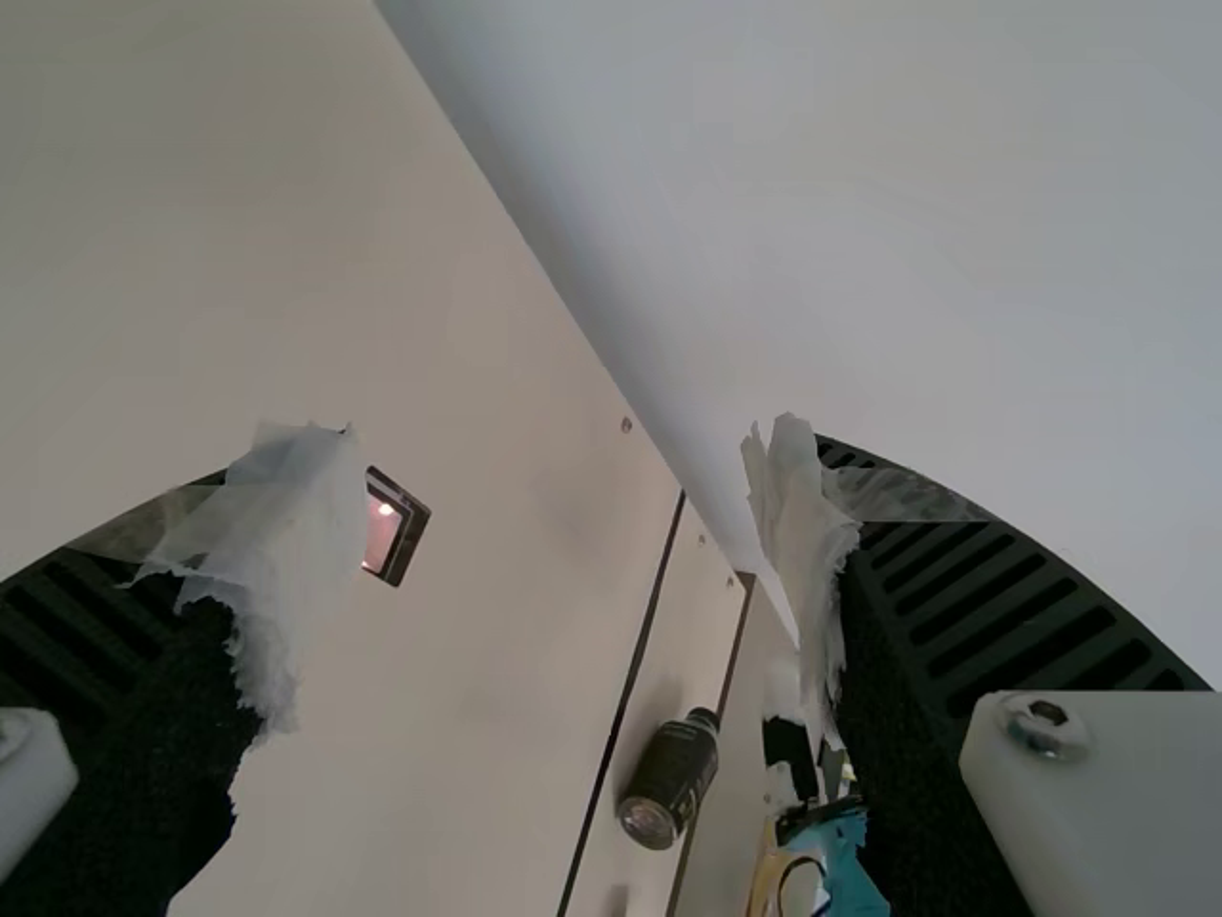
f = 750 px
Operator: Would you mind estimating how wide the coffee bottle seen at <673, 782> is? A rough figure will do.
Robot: roughly 77 mm
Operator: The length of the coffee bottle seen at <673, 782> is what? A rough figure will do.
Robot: I'd put the coffee bottle seen at <673, 782> at 169 mm.
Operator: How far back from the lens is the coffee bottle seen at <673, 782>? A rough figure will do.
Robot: 748 mm, roughly.
